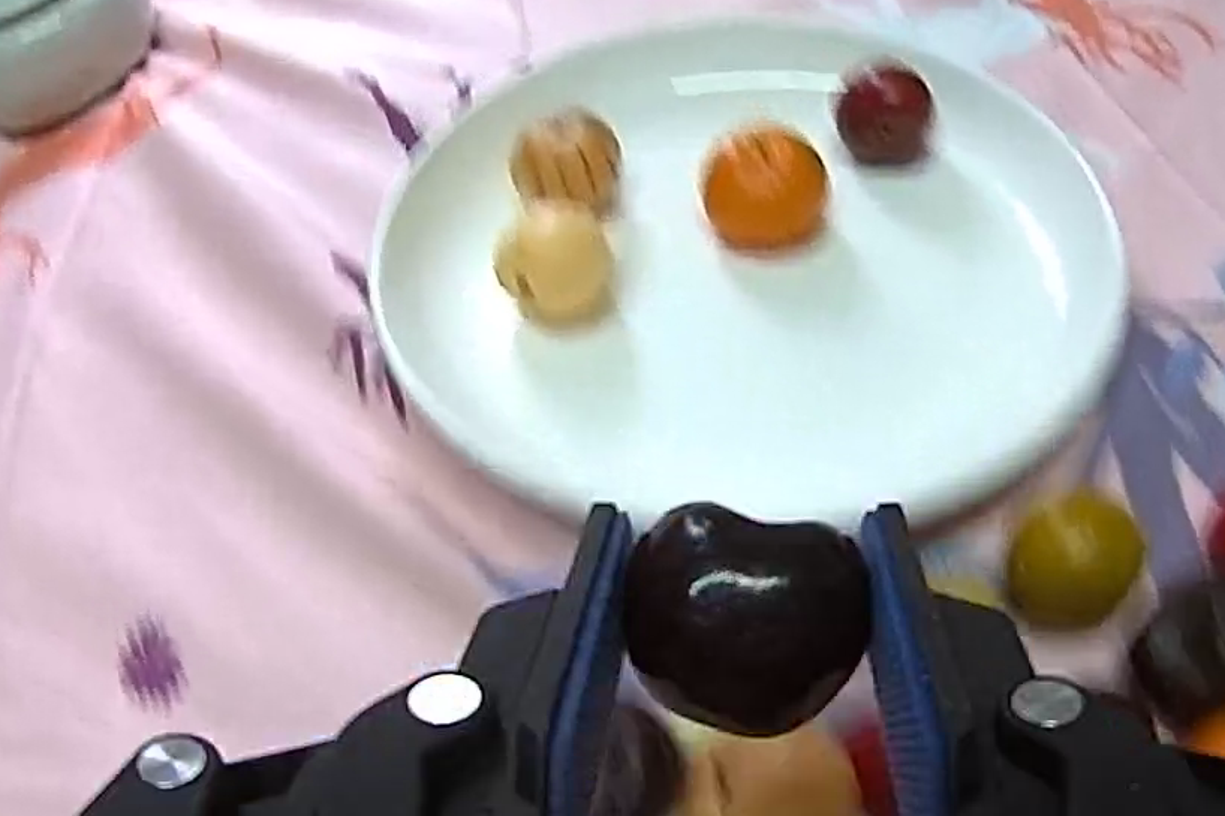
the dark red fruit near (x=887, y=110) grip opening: 4 centimeters
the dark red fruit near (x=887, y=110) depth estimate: 35 centimeters
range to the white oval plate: 30 centimeters
